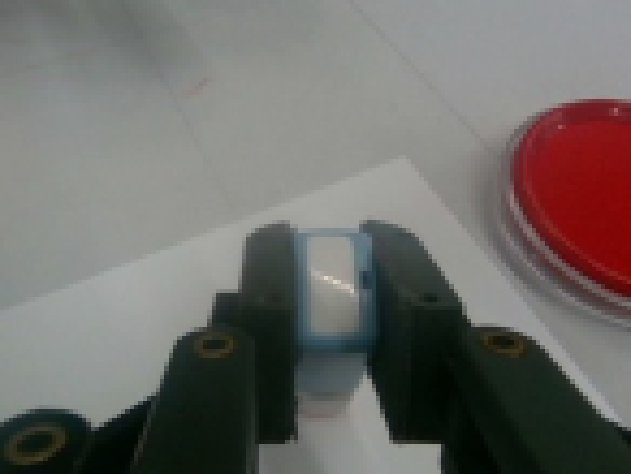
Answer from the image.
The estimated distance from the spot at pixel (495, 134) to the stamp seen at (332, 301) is 12.8cm.
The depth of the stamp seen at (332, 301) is 8.6cm.
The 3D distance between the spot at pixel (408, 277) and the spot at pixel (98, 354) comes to 9.4cm.
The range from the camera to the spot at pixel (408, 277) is 8.1cm.
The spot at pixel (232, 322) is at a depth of 7.9cm.
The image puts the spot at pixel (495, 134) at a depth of 18.7cm.
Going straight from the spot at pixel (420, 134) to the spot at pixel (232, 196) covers 7.2cm.
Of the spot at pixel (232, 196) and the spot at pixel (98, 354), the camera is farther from the spot at pixel (232, 196).
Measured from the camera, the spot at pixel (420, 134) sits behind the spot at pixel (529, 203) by 3.3cm.
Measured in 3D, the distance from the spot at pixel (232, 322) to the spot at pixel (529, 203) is 10.8cm.
